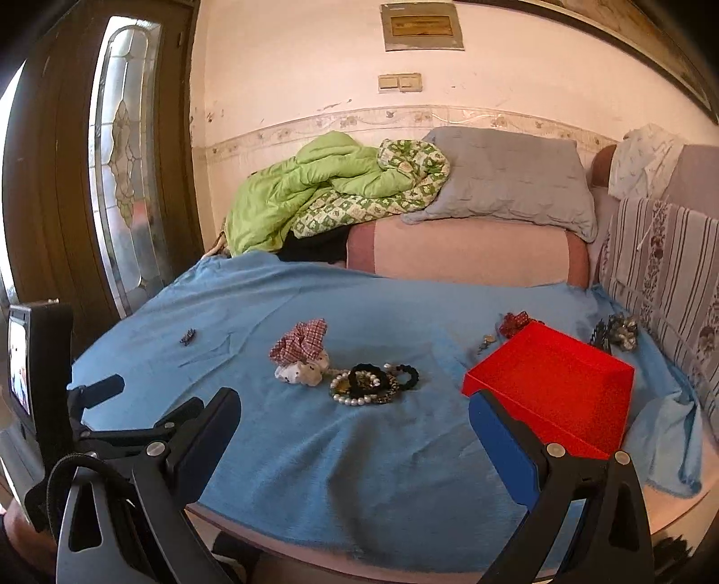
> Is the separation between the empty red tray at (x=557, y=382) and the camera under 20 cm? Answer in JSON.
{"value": false}
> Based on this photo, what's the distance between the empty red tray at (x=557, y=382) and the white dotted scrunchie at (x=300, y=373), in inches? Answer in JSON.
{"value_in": 15.5}
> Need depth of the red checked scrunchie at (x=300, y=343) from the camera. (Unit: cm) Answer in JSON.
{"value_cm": 39.6}
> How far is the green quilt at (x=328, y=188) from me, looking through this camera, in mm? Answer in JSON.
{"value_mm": 900}
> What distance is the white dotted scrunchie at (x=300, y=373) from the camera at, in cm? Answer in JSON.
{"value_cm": 36.7}
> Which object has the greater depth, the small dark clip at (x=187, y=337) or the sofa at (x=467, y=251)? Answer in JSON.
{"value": "sofa"}
